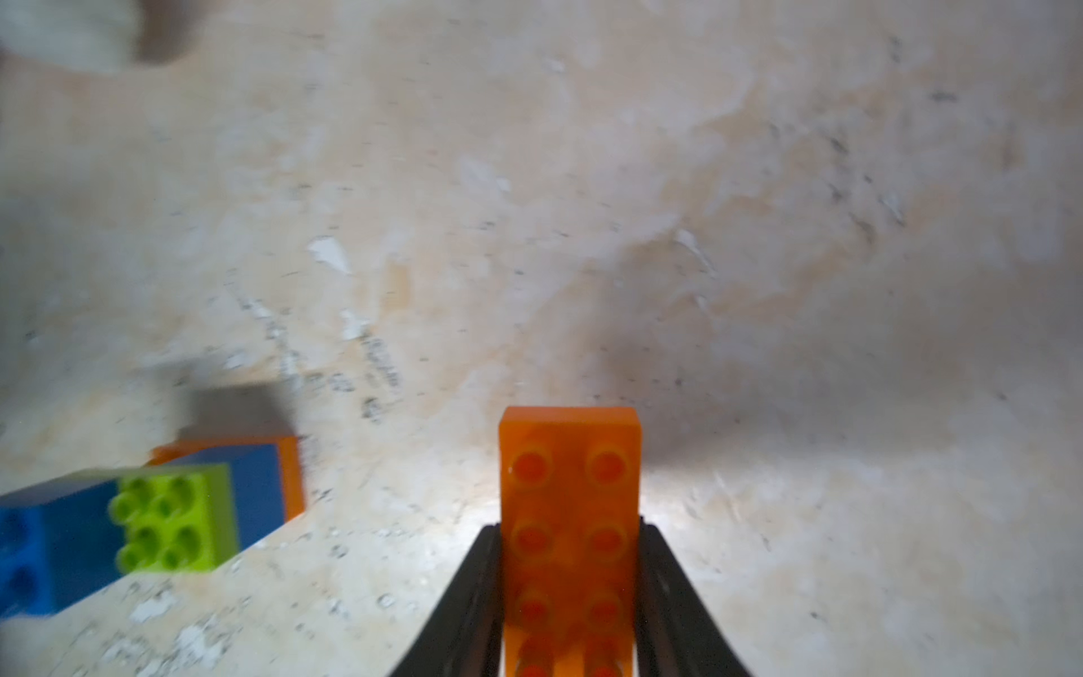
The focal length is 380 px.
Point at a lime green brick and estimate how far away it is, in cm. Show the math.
Location: (175, 511)
Edge pixels: (167, 469), (178, 571)
Size in the image = √((178 - 167)² + (571 - 469)²) = 103 px
True size ≈ 3.1 cm
Distance from the camera = focal length · true size / size in the image = 380 · 3.1 / 103 = 11.4 cm
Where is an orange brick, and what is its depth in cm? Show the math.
Location: (569, 449)
Edge pixels: (502, 542), (637, 542)
Size in the image = 637 - 502 = 135 px
True size ≈ 2.8 cm
Distance from the camera = focal length · true size / size in the image = 380 · 2.8 / 135 = 7.9 cm
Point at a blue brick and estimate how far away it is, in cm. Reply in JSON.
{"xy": [254, 459], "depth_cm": 14.1}
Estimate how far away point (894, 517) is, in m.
0.130
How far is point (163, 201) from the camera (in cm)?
16.5
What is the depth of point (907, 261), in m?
0.124
